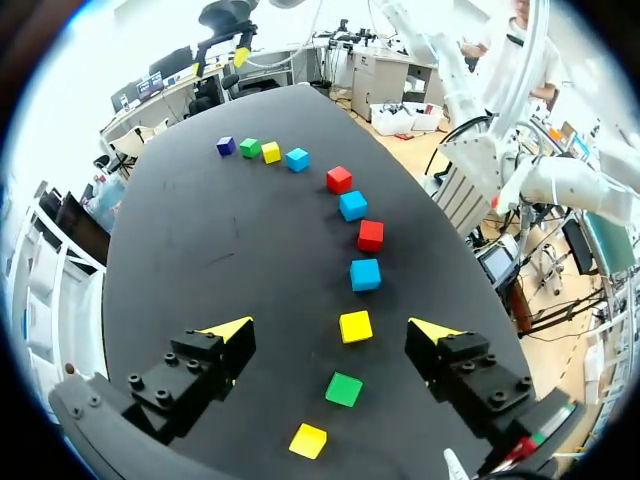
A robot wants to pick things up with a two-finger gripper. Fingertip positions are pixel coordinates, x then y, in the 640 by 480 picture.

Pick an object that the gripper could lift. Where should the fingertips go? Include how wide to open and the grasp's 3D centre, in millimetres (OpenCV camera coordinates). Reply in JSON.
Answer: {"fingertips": [[332, 333], [374, 323]], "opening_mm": 52, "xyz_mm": [28, 99, 232]}

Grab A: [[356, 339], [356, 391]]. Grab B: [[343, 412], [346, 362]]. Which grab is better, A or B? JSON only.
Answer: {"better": "B", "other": "finger_hits_object"}

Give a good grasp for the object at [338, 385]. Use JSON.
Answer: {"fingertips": [[320, 379], [364, 394]]}

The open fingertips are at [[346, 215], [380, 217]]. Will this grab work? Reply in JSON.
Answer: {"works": false, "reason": "misses"}

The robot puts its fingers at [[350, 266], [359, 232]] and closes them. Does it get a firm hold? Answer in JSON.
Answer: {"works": false, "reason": "finger_hits_object"}

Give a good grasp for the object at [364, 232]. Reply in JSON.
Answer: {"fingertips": [[350, 236], [386, 242]]}

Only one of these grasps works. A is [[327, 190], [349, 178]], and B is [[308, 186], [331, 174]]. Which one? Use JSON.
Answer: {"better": "A", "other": "slips"}

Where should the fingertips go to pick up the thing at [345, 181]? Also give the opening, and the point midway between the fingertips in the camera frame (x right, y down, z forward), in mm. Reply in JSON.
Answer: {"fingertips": [[332, 194], [354, 182]], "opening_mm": 48, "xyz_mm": [23, -94, 341]}

